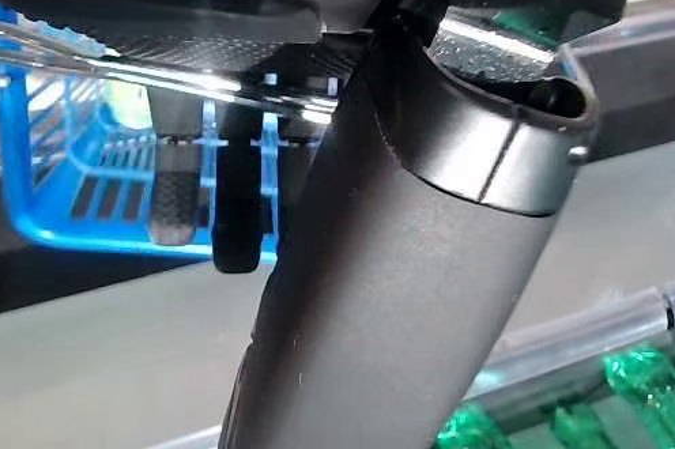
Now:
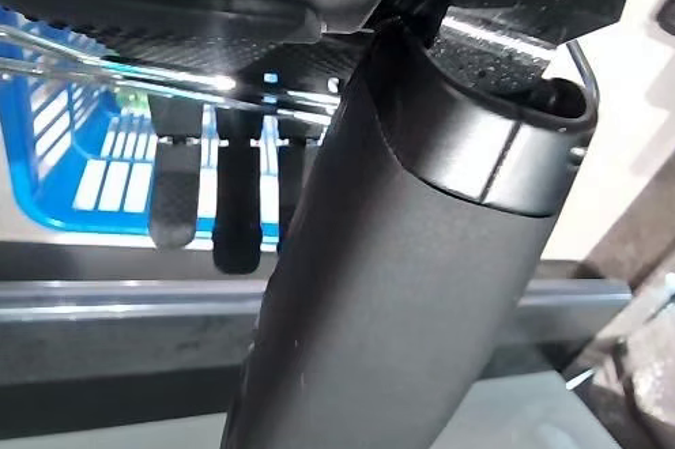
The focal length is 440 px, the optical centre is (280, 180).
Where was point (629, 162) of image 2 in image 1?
out of view
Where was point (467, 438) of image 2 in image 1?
[611, 199]
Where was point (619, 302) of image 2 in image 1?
out of view
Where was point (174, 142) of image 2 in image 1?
moved
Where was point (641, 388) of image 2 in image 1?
out of view
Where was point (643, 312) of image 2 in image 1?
out of view
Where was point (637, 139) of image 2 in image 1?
out of view
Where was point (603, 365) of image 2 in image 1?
out of view
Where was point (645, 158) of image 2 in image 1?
out of view
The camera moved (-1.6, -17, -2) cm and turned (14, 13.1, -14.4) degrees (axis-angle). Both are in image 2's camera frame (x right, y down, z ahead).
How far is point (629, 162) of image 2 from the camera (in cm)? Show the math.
Match in image 1: out of view, so can't triangulate
Depth by eye ~ 102.1 cm
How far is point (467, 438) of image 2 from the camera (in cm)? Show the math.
Match in image 1: (611, 199)
Lens distortion: small
Without the rotation = (611, 199) rotated by (-14, -13.1, 14.4) degrees = (463, 365)
Disparity in y = 365 - 438 = -73 px
Pixels from centre = 365 - 180 = 185 px
Depth = (focal length * move down - pixels from centre * move ahead) / disparity = (440 * (-17) - 185 * (-2)) / (-73) = (-7480 - (-370)) / (-73) = -7110 / (-73) = 97.4 cm
